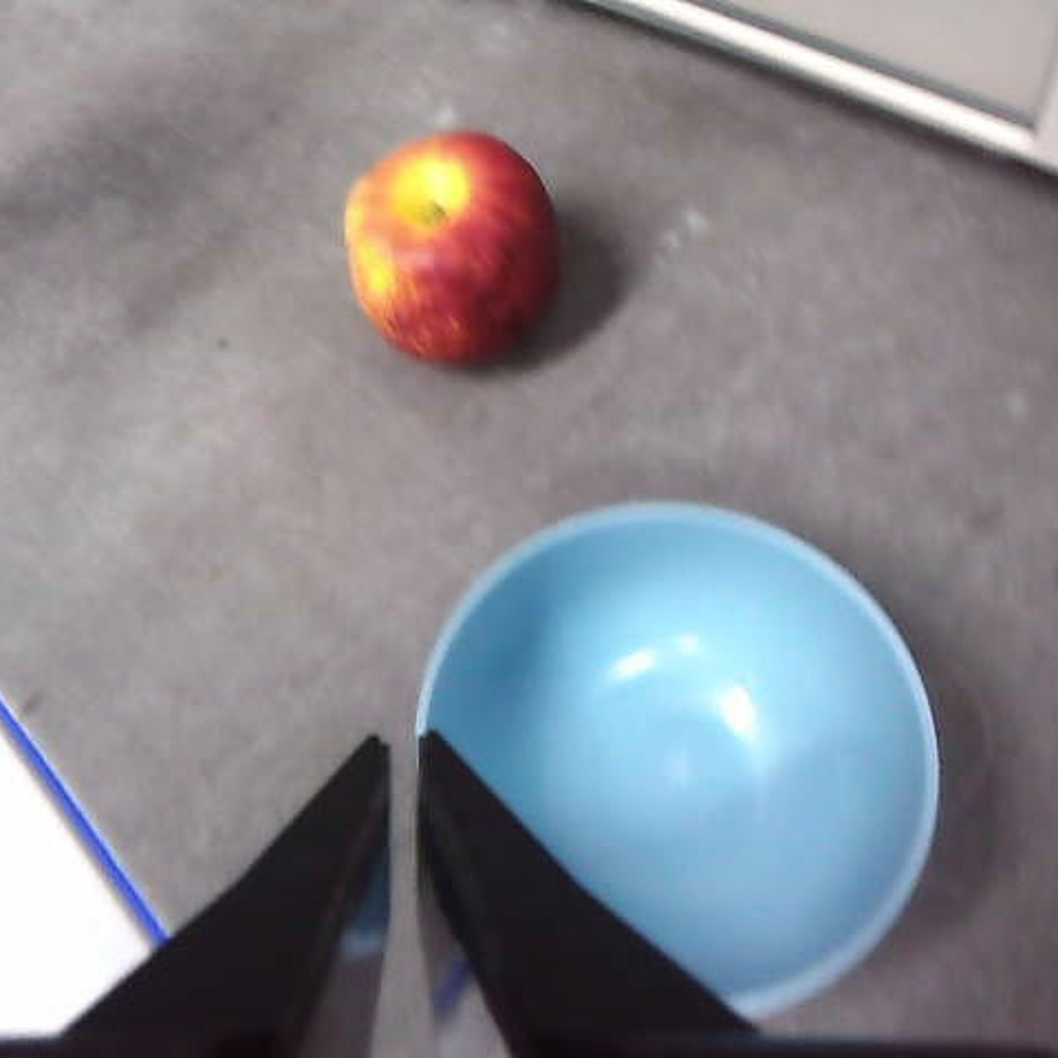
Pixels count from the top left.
<question>At a 20 cm opening, is the apple narrow enough for the gripper fingers?</question>
<answer>Yes</answer>
<question>right or left: where does the bowl at (673, 684) have to go to get to the apple?</question>
<answer>Left</answer>
<question>On screen, relative to the apple, is the bowl at (673, 684) up or down?</question>
<answer>Down</answer>
